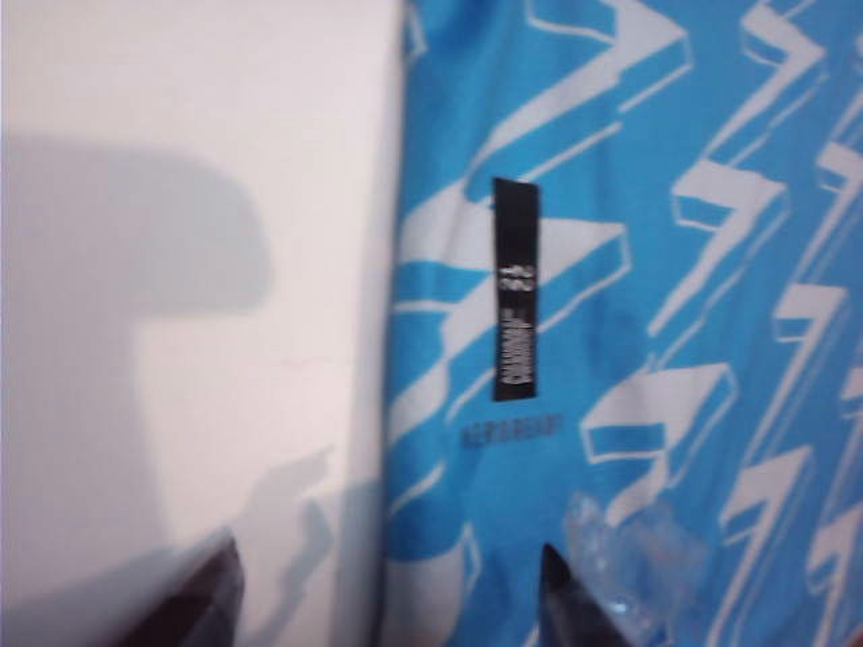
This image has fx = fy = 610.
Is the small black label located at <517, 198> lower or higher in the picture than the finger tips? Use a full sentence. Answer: The small black label located at <517, 198> is higher in the picture.
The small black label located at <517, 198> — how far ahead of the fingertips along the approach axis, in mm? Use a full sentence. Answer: The forward distance from the fingertips along the approach axis to the small black label located at <517, 198> is 83 mm.
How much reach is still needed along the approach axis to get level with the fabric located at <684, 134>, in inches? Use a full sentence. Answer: The gripper's remaining advance to be level with the fabric located at <684, 134> is 5.6 in.
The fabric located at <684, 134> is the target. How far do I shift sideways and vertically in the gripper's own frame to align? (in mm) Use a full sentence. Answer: The sideways and vertical offset from the gripper's axis to the fabric located at <684, 134> is 87 mm to the right and 36 mm up.
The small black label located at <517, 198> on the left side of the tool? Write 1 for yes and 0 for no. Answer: 0
